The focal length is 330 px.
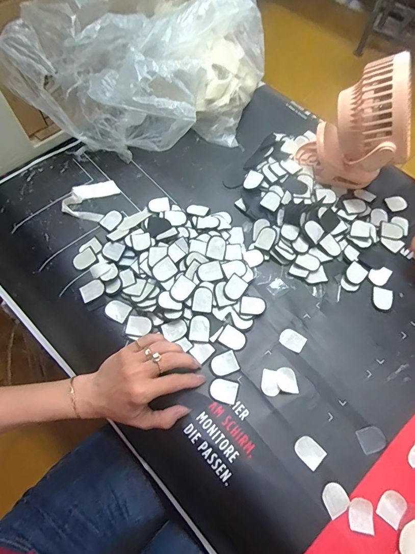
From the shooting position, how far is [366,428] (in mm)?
364

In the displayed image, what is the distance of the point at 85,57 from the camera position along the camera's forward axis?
45.7 centimetres

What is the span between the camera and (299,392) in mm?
379

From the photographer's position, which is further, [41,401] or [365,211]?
[365,211]

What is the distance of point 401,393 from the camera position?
0.379 metres

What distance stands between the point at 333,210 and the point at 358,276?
0.104 m

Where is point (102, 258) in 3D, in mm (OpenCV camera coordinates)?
(-142, -25, 446)

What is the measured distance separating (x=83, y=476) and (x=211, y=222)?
40.1cm

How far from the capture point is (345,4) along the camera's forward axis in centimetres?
200.4

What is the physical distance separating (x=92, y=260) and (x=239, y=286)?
20.1cm

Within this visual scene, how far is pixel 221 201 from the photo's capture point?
0.490 m

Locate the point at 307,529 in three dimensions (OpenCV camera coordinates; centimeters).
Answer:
(9.9, 25.0, 32.6)

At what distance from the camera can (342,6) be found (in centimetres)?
198.2

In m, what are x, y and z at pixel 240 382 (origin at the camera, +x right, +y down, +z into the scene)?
(0.039, 0.124, 0.386)

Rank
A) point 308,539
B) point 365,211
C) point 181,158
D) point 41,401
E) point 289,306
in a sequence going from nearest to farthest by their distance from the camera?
point 308,539 → point 41,401 → point 289,306 → point 365,211 → point 181,158

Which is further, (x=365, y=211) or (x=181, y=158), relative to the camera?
(x=181, y=158)

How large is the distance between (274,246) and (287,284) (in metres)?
0.055

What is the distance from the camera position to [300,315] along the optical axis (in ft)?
1.383

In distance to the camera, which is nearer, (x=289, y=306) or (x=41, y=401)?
(x=41, y=401)

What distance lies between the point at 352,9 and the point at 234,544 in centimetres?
266.3

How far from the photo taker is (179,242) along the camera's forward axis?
1.461 feet

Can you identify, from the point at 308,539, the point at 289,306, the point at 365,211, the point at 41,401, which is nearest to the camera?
the point at 308,539

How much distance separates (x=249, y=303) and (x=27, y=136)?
0.448 m
